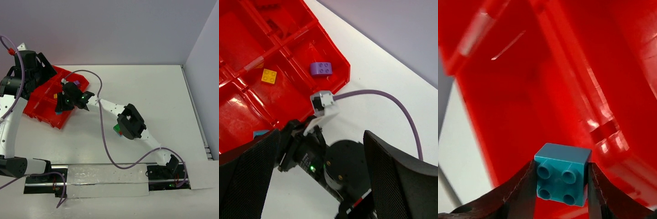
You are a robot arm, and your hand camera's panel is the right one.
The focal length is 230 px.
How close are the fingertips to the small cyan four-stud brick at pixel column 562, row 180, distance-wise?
0.013 meters.
